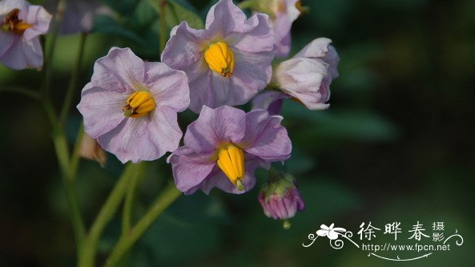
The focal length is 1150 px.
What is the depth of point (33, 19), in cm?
28.2
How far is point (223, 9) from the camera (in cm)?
27.6
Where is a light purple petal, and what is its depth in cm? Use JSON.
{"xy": [143, 136], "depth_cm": 27.6}
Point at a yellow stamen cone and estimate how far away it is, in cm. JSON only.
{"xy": [232, 164], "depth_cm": 26.9}
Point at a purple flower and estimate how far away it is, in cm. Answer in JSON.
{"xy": [227, 149], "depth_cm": 27.0}
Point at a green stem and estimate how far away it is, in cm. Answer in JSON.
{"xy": [66, 174], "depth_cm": 30.1}
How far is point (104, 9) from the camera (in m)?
0.321
